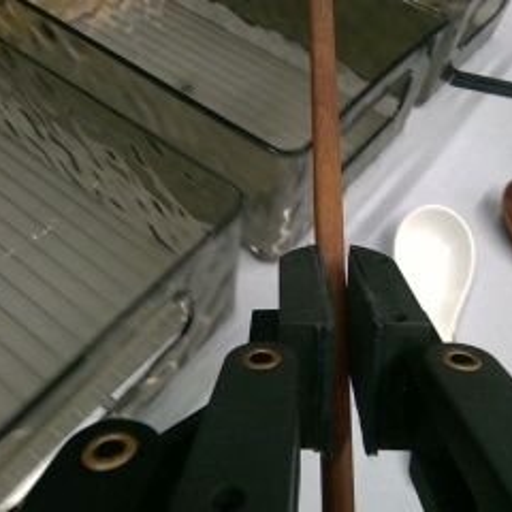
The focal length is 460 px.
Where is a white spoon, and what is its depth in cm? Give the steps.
Location: (434, 240)
Edge pixels: (413, 210), (464, 302)
Apparent size = sqrt((464 - 413)^2 + (302 - 210)^2) = 105 px
Physical size: about 5.3 cm
Depth = focal length * physical size / apparent size = 460 * 5.3 / 105 = 23.2 cm
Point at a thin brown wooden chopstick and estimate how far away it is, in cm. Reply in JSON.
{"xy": [325, 161], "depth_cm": 11.2}
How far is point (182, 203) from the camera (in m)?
0.191
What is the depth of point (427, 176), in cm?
28.9
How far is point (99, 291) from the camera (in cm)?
21.5
